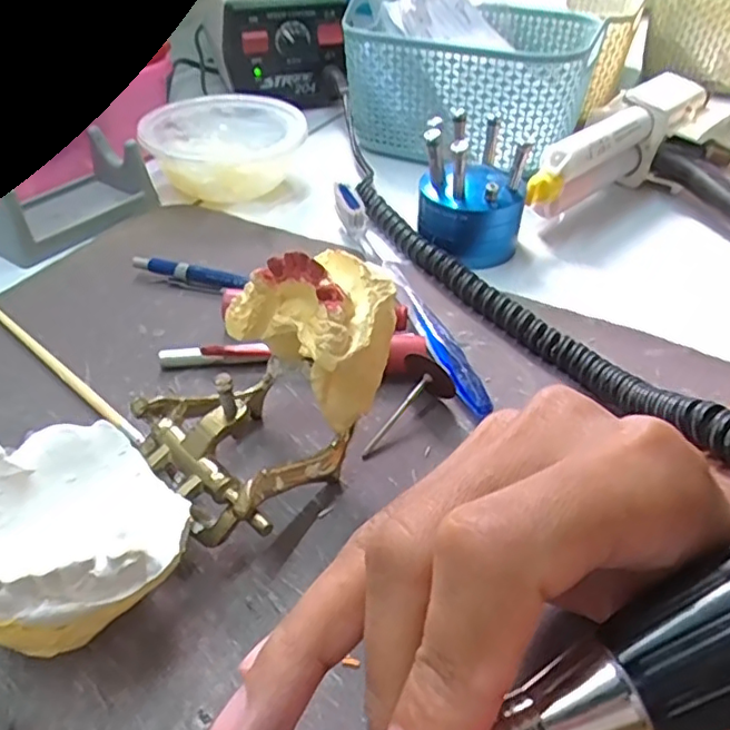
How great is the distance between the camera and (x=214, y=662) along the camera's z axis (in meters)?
0.20

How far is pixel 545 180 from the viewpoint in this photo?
0.37m

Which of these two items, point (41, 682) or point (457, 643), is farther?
point (41, 682)

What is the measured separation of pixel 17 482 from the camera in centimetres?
20.1

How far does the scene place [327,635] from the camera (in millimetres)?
131

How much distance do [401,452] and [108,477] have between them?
108mm

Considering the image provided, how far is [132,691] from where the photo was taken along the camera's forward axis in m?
0.19

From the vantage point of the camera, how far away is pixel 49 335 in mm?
312

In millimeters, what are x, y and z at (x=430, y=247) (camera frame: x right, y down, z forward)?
(35, -63, 353)

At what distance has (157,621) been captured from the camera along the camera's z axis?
8.12 inches

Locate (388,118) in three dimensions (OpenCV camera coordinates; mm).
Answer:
(16, -170, 455)

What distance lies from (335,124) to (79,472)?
387 mm

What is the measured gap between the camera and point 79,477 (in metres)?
0.21

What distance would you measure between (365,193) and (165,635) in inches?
10.99

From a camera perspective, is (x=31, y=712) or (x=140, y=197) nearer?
(x=31, y=712)

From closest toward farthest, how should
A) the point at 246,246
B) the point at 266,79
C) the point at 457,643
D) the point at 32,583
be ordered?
the point at 457,643
the point at 32,583
the point at 246,246
the point at 266,79

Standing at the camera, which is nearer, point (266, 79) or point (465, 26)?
point (465, 26)

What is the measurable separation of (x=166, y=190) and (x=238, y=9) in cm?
16.8

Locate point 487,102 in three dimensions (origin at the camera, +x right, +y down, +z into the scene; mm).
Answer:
(77, -165, 416)

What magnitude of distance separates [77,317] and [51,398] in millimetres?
59

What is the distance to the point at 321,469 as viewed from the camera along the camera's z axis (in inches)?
9.26

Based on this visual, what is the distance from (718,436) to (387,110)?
330 millimetres

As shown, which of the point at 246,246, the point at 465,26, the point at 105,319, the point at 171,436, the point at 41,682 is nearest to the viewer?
the point at 41,682
